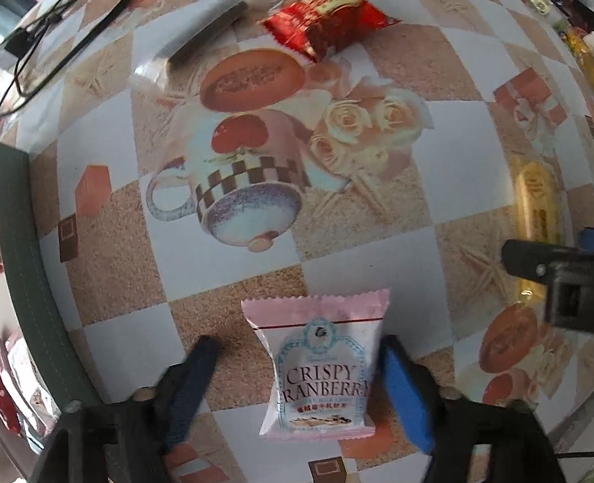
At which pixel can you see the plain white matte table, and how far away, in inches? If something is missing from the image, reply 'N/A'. N/A
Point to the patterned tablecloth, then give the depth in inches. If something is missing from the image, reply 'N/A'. <391, 256>, 4.1 in
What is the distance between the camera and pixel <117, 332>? 4.1 in
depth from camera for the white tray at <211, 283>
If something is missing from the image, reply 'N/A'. N/A
